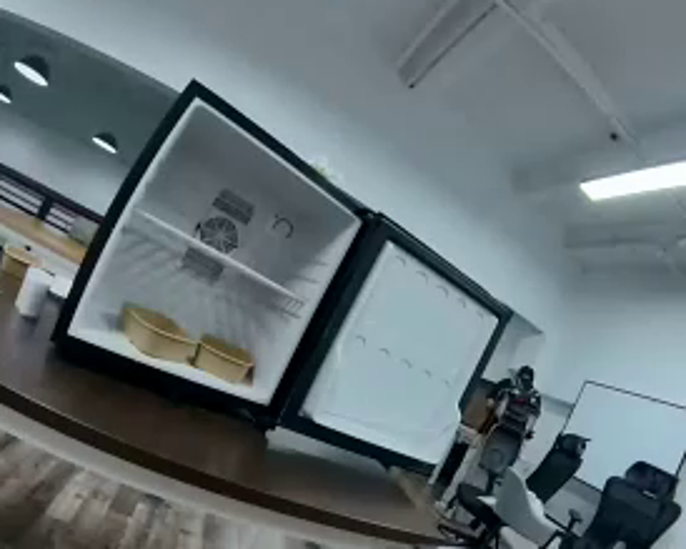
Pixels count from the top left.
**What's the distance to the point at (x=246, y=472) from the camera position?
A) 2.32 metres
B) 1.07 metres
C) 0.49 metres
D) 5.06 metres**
C

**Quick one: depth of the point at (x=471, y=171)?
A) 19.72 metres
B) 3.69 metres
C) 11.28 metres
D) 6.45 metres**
B

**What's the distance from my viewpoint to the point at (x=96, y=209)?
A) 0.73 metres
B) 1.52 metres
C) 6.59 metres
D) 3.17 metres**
D

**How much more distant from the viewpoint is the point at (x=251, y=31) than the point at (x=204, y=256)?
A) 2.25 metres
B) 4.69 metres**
A

